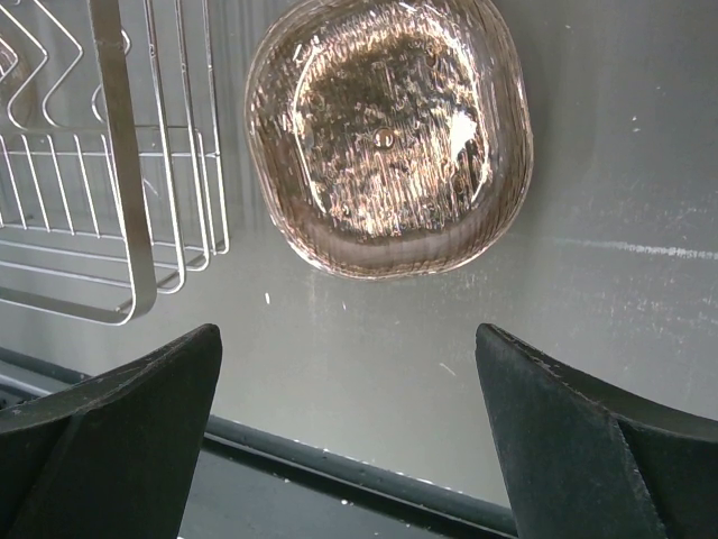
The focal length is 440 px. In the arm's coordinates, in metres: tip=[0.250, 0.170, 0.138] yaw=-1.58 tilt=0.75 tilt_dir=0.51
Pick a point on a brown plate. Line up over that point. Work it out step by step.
Brown plate: at (387, 112)
Where the gripper would land: (422, 275)
Gap right in the picture: about -0.024 m
Gap up in the picture: about 0.082 m
Picture right, in the arm's axes = (cos(yaw), sin(yaw)) = (cos(-1.58), sin(-1.58)) = (-0.009, -1.000)
Picture up, in the arm's axes = (-sin(yaw), cos(yaw)) = (1.000, -0.009)
Move = gap right * picture right + gap up * picture up = -0.024 * (-0.009, -1.000) + 0.082 * (1.000, -0.009) = (0.082, 0.023) m
New position = tip + move = (0.250, 0.170) + (0.082, 0.023) = (0.332, 0.193) m
Length of the move = sqrt(0.082^2 + 0.023^2) = 0.085 m
Lined up before the move (within 0.02 m)? 0.085 >= 0.02, so no
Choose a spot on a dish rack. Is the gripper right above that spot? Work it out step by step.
Dish rack: at (75, 81)
Where the gripper would land: (422, 275)
Gap right in the picture: about -0.290 m
Gap up in the picture: about 0.117 m
Picture right, in the arm's axes = (cos(yaw), sin(yaw)) = (cos(-1.58), sin(-1.58)) = (-0.009, -1.000)
Picture up, in the arm's axes = (-sin(yaw), cos(yaw)) = (1.000, -0.009)
Move = gap right * picture right + gap up * picture up = -0.290 * (-0.009, -1.000) + 0.117 * (1.000, -0.009) = (0.120, 0.289) m
New position = tip + move = (0.250, 0.170) + (0.120, 0.289) = (0.370, 0.459) m
Length of the move = sqrt(0.120^2 + 0.289^2) = 0.313 m
Lined up (within 0.02 m)? 0.313 >= 0.02, so no
